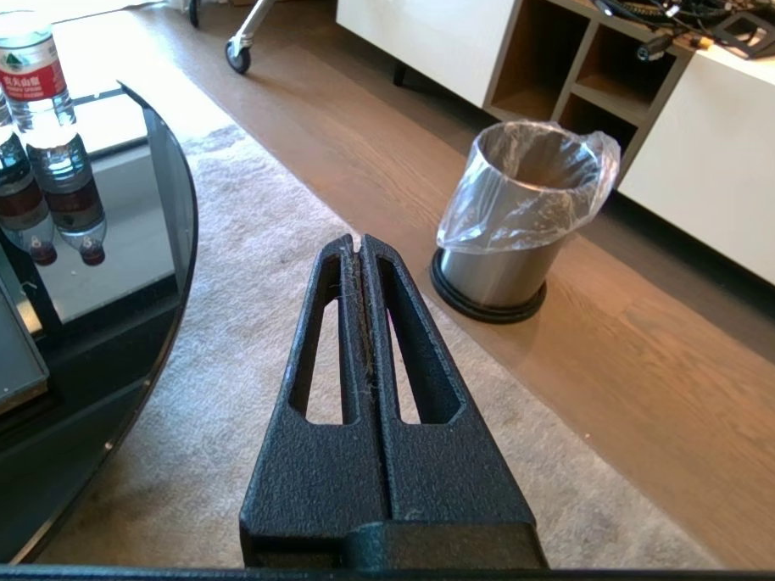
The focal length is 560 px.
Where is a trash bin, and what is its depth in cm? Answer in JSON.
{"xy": [536, 200], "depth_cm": 82.4}
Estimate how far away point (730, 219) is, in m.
0.995
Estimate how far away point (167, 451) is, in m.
0.835
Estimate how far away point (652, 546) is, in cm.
77.8
